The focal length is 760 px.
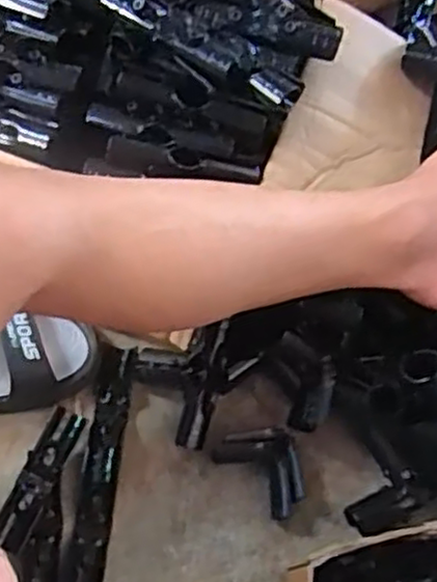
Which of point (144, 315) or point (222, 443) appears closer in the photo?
point (144, 315)

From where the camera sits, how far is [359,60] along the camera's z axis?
0.736 m

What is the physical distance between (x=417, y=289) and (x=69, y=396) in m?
0.324

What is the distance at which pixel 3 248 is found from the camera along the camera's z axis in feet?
1.520

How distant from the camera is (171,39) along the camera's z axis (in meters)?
0.635

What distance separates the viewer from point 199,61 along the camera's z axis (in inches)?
25.23

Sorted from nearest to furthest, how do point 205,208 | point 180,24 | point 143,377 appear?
point 205,208 < point 180,24 < point 143,377

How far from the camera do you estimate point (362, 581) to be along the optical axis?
2.016 ft

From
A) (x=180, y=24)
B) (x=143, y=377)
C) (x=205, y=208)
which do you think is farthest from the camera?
(x=143, y=377)

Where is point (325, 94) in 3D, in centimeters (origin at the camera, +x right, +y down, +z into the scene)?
(9.7, -17.9, 70.2)

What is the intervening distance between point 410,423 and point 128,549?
0.266 metres

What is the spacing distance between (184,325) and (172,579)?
229 millimetres

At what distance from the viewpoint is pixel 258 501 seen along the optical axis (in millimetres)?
684

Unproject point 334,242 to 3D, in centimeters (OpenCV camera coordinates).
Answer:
(9.0, -3.8, 60.2)

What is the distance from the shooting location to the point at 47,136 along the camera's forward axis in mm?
652

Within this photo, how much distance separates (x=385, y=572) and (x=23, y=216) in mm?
407

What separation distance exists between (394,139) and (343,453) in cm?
29.9

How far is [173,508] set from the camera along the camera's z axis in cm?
67.6

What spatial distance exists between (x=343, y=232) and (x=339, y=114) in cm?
15.5

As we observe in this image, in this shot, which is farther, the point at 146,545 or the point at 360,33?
the point at 360,33

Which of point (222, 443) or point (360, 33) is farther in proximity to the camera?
point (360, 33)

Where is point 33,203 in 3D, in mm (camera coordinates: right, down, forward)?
(-122, -57, 490)

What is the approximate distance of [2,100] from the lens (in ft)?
2.153
